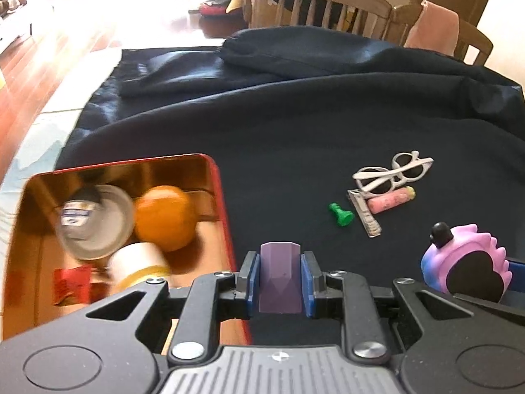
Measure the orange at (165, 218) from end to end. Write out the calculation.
Physical size ~ 5.1 cm
Edges: (165, 186), (165, 251)
Size in the image = 251 - 186 = 65 px
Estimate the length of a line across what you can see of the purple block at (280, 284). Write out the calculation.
Physical size ~ 3.4 cm
Edges: (280, 242), (280, 313)
Size in the image = 313 - 242 = 71 px
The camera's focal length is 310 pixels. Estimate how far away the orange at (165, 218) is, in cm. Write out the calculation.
Depth = focal length * physical size / size in the image = 310 * 5.1 / 65 = 24.3 cm
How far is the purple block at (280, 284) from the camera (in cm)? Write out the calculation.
Depth = focal length * physical size / size in the image = 310 * 3.4 / 71 = 14.8 cm
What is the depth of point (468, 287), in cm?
11.4
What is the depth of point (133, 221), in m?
0.240
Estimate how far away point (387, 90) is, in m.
0.398
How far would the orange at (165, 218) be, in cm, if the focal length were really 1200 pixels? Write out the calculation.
Depth = focal length * physical size / size in the image = 1200 * 5.1 / 65 = 94.2 cm
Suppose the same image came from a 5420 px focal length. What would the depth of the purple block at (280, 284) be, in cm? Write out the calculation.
Depth = focal length * physical size / size in the image = 5420 * 3.4 / 71 = 259.5 cm
